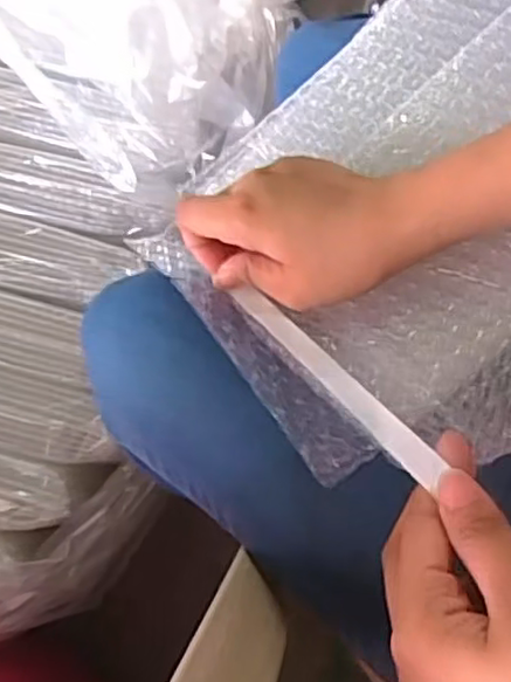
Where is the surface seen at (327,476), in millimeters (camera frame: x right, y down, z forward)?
(34, 63, 347)

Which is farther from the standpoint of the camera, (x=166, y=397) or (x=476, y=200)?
(x=166, y=397)

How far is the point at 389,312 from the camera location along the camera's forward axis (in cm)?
37.2

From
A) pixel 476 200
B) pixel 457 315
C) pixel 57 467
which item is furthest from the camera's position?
pixel 57 467

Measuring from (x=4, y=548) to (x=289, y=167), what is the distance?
0.532m

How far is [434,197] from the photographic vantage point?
0.330 meters

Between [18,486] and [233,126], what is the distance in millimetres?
395

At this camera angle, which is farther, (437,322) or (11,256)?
(11,256)

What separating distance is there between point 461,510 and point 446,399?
9.4 cm

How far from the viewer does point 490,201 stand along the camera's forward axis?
1.075 feet

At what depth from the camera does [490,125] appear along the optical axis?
1.259 feet

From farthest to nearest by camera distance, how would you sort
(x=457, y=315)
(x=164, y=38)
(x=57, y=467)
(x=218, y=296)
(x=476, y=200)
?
(x=57, y=467), (x=164, y=38), (x=218, y=296), (x=457, y=315), (x=476, y=200)

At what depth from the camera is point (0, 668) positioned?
71.3 centimetres

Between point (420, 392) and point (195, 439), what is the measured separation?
11.6 centimetres

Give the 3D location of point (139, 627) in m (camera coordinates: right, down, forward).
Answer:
(-0.149, 0.376, 1.013)

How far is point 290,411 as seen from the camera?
363 millimetres

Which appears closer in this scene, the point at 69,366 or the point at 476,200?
the point at 476,200

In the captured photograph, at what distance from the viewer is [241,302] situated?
1.305ft

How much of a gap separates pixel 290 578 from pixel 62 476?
417mm

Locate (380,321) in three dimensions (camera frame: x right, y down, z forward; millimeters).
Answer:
(63, -10, 371)

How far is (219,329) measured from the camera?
0.385 metres

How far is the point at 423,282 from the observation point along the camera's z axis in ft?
1.232
